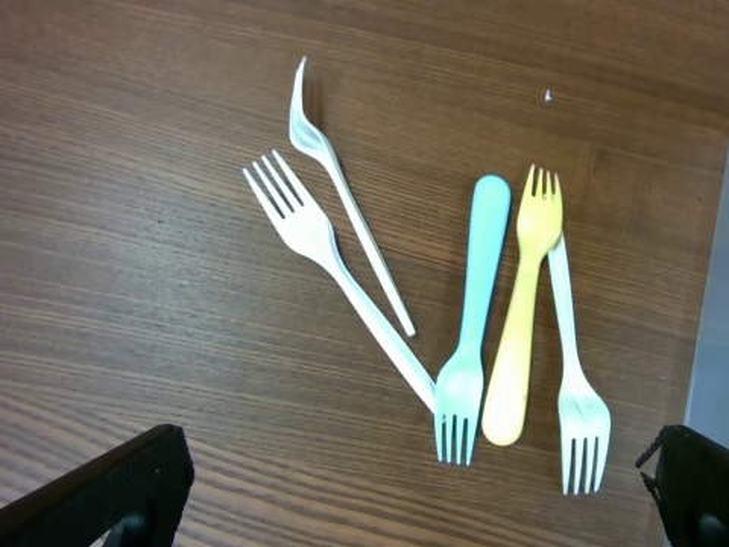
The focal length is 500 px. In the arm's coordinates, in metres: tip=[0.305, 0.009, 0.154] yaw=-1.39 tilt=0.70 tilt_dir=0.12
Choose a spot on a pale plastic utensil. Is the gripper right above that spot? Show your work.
Pale plastic utensil: at (460, 377)
Where the gripper would land: (404, 415)
Gap right in the image: about 0.029 m
Gap up in the image: about 0.019 m
Image right, in the arm's axes = (cos(yaw), sin(yaw)) = (cos(-1.39), sin(-1.39)) = (0.180, -0.984)
Image up, in the arm's axes = (-sin(yaw), cos(yaw)) = (0.984, 0.180)
Move = gap right * image right + gap up * image up = 0.029 * (0.180, -0.984) + 0.019 * (0.984, 0.180) = (0.024, -0.025) m
New position = tip + move = (0.305, 0.009) + (0.024, -0.025) = (0.329, -0.016) m
Distance to move = sqrt(0.024^2 + (-0.025)^2) = 0.035 m
Lined up (within 0.02 m)? 0.035 >= 0.02, so no
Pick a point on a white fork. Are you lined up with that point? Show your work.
White fork: at (585, 415)
Where the gripper would land: (404, 415)
Gap right in the image: about 0.097 m
Gap up in the image: about 0.001 m
Image right, in the arm's axes = (cos(yaw), sin(yaw)) = (cos(-1.39), sin(-1.39)) = (0.180, -0.984)
Image up, in the arm's axes = (-sin(yaw), cos(yaw)) = (0.984, 0.180)
Move = gap right * image right + gap up * image up = 0.097 * (0.180, -0.984) + 0.001 * (0.984, 0.180) = (0.018, -0.095) m
New position = tip + move = (0.305, 0.009) + (0.018, -0.095) = (0.323, -0.086) m
Distance to move = sqrt(0.018^2 + (-0.095)^2) = 0.097 m
Lined up (within 0.02 m)? 0.097 >= 0.02, so no
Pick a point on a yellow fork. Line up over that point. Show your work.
Yellow fork: at (541, 205)
Where the gripper would land: (404, 415)
Gap right in the image: about 0.076 m
Gap up in the image: about 0.116 m
Image right, in the arm's axes = (cos(yaw), sin(yaw)) = (cos(-1.39), sin(-1.39)) = (0.180, -0.984)
Image up, in the arm's axes = (-sin(yaw), cos(yaw)) = (0.984, 0.180)
Move = gap right * image right + gap up * image up = 0.076 * (0.180, -0.984) + 0.116 * (0.984, 0.180) = (0.128, -0.054) m
New position = tip + move = (0.305, 0.009) + (0.128, -0.054) = (0.433, -0.045) m
Distance to move = sqrt(0.128^2 + (-0.054)^2) = 0.139 m
Already lined up (within 0.02 m)? 0.139 >= 0.02, so no
